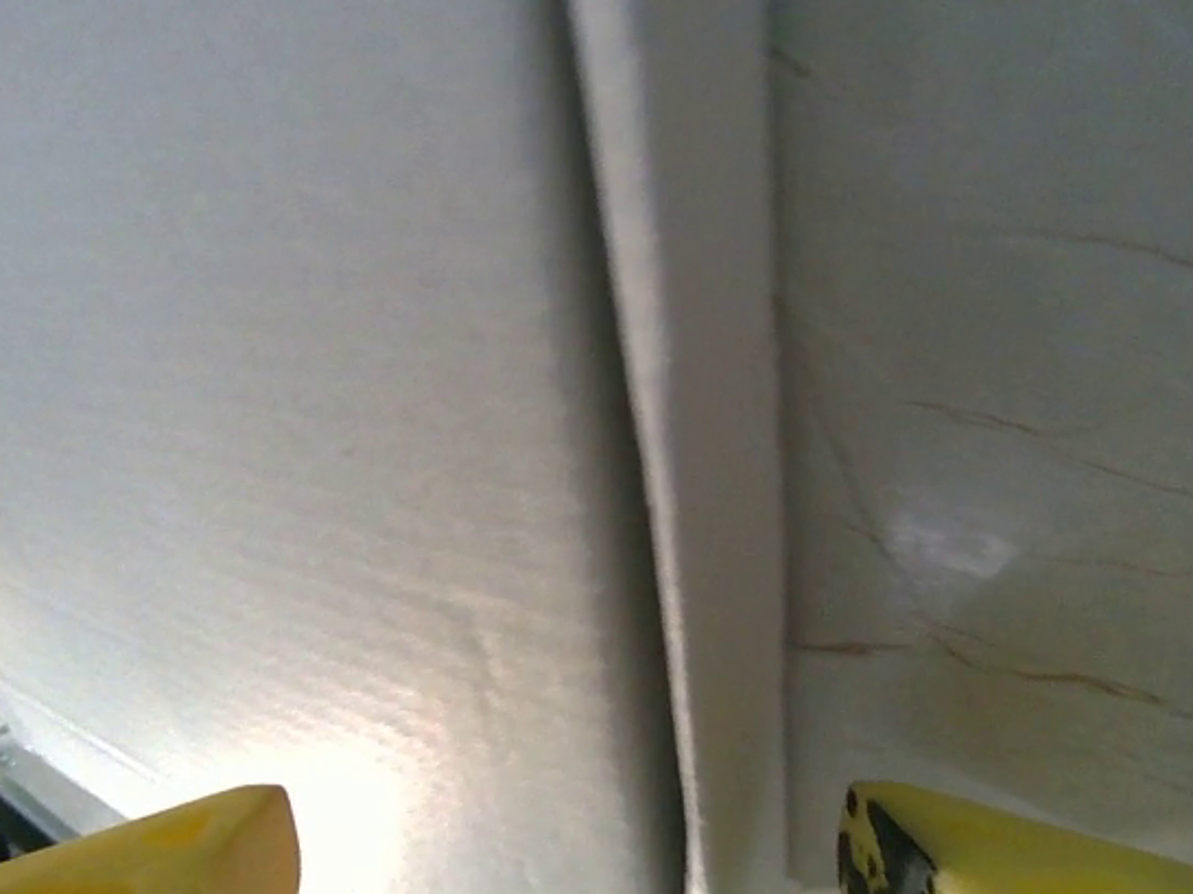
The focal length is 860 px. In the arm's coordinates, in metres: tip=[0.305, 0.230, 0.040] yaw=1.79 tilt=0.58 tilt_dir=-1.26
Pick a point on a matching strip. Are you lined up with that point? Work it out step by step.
Matching strip: at (704, 525)
Going straight down, the gripper lands at: (657, 711)
Offset right in the picture ~ 0.004 m
Offset up in the picture ~ 0.029 m
Picture right, in the arm's axes = (cos(yaw), sin(yaw)) = (cos(1.79), sin(1.79)) = (-0.217, 0.976)
Picture up, in the arm's axes = (-sin(yaw), cos(yaw)) = (-0.976, -0.217)
Move = offset right * picture right + offset up * picture up = 0.004 * (-0.217, 0.976) + 0.029 * (-0.976, -0.217) = (-0.029, -0.002) m
Target = tip + move = (0.305, 0.230) + (-0.029, -0.002) = (0.276, 0.228) m
Distance to move = sqrt((-0.029)**2 + (-0.002)**2) = 0.029 m
Lined up (within 0.02 m)? 0.029 >= 0.02, so no
